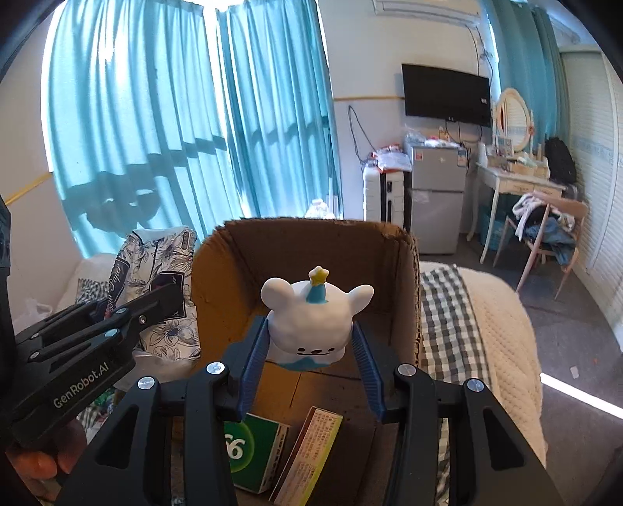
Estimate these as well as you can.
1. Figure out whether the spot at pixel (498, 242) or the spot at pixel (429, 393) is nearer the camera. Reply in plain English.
The nearer one is the spot at pixel (429, 393).
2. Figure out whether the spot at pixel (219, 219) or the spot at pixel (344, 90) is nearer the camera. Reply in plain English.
The nearer one is the spot at pixel (344, 90).
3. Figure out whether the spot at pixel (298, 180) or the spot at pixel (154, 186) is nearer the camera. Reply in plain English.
The nearer one is the spot at pixel (154, 186).
